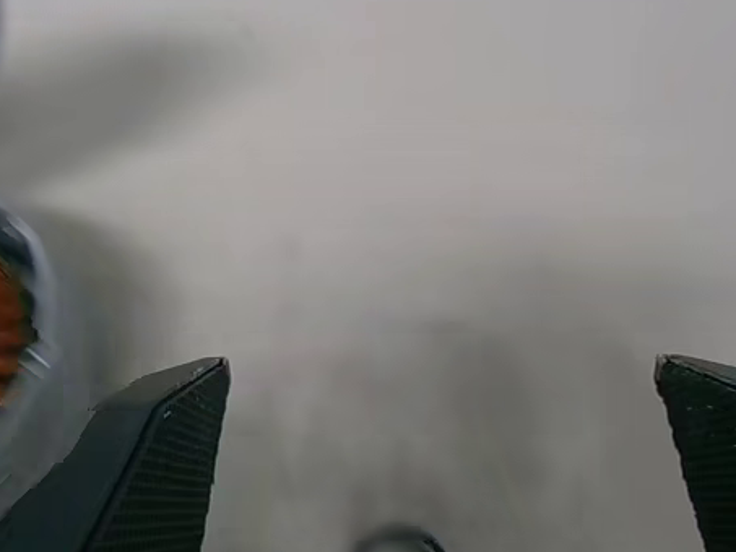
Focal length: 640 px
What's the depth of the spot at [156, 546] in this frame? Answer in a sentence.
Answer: The camera sees the spot at [156, 546] at a depth of 6.9 cm.
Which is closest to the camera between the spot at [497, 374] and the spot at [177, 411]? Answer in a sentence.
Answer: Out of the spot at [497, 374] and the spot at [177, 411], closest to the camera is the spot at [177, 411].
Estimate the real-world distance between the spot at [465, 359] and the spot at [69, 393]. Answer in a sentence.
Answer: The distance separating the spot at [465, 359] and the spot at [69, 393] is roughly 8.3 cm.
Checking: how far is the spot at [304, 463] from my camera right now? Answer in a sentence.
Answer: In camera coordinates, the spot at [304, 463] has a depth of 13.0 cm.
